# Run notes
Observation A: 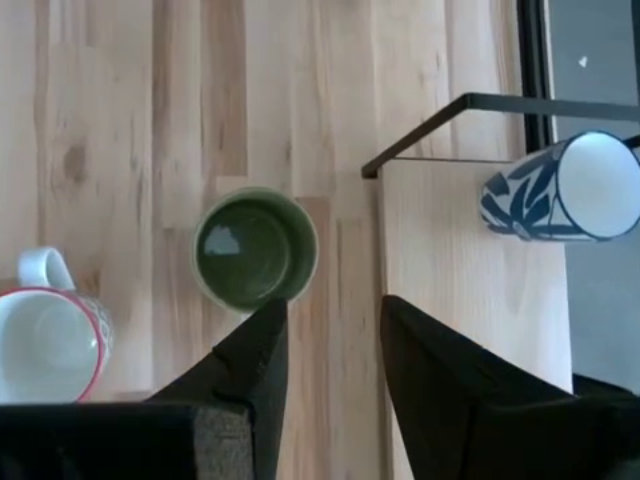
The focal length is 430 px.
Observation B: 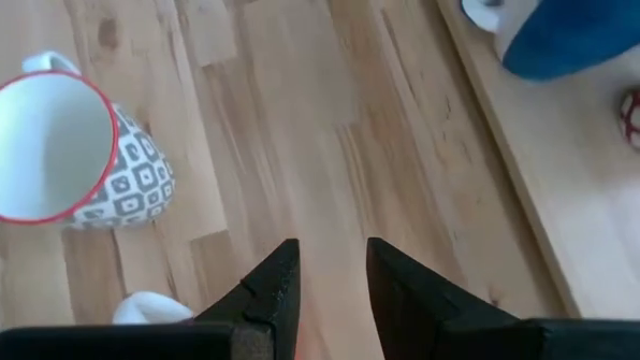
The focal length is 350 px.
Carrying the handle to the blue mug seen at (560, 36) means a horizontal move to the right in the frame.
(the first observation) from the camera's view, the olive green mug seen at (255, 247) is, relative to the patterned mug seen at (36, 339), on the right.
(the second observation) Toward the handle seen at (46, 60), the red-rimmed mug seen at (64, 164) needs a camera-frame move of 0.7 in left, 2.5 in up and 0.5 in forward.
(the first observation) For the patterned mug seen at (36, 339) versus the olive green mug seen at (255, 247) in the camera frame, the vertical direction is down.
